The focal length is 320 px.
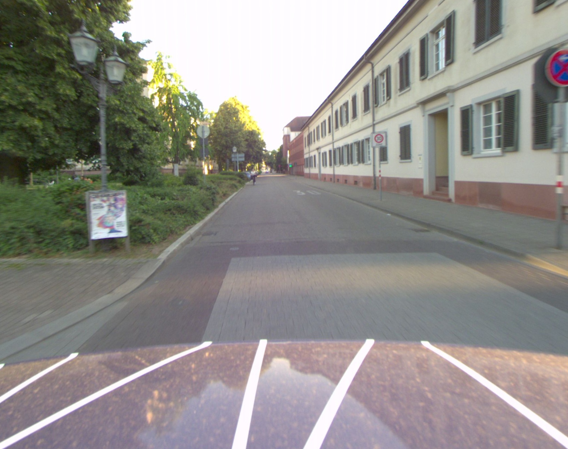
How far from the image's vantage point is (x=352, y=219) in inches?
426

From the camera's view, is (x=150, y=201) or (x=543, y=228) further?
(x=150, y=201)

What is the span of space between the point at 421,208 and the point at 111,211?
992cm

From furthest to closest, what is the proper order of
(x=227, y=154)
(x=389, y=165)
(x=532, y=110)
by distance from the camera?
(x=227, y=154) → (x=389, y=165) → (x=532, y=110)

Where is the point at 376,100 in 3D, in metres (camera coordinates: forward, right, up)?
(18.13, 5.42, 7.33)

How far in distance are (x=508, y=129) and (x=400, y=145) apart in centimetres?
711

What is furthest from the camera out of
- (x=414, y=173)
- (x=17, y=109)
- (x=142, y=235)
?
(x=414, y=173)

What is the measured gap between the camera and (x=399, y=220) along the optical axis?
1030 cm

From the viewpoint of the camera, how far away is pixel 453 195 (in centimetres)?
1174

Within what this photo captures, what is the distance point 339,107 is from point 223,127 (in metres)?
26.8

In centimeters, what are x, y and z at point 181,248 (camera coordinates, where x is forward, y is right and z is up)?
(694, -227, -50)

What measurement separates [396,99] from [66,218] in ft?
49.5

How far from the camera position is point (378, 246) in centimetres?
720

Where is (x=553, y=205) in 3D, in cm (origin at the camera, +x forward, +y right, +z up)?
(779, 626, 50)

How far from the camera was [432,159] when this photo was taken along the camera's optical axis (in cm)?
1318

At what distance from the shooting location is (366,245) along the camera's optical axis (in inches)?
285

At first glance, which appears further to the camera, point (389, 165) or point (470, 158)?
point (389, 165)

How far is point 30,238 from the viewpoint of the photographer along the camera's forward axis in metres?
5.95

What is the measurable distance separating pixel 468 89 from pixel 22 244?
12.8 m

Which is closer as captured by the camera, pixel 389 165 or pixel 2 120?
pixel 2 120

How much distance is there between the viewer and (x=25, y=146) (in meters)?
9.98

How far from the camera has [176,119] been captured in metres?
39.9

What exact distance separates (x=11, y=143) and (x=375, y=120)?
17.6 m
